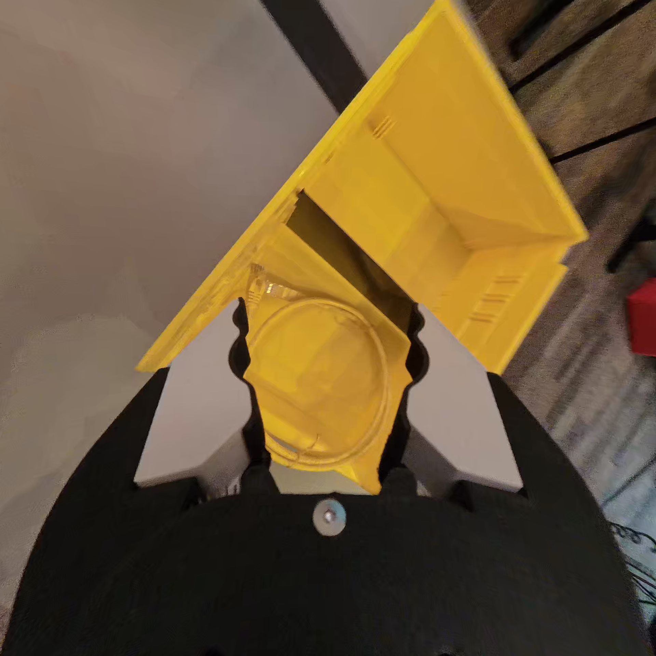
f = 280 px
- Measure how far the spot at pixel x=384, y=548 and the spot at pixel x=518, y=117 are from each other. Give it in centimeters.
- about 27.1 cm
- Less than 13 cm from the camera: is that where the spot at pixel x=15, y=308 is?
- no
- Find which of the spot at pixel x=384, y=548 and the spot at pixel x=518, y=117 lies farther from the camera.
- the spot at pixel x=518, y=117
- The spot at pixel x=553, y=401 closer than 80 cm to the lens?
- no
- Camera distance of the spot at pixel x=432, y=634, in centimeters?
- about 3.8 cm
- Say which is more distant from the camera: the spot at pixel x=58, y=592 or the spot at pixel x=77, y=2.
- the spot at pixel x=77, y=2
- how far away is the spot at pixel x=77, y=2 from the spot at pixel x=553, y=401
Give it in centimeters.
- about 215.4 cm
